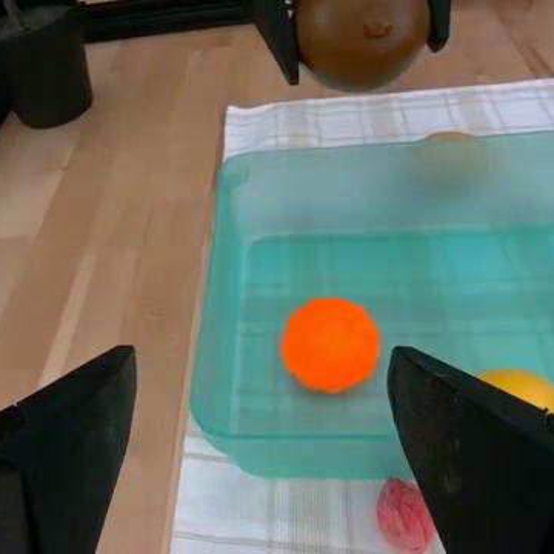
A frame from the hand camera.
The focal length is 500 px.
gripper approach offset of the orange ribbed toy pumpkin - 135mm
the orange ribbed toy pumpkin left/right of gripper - right
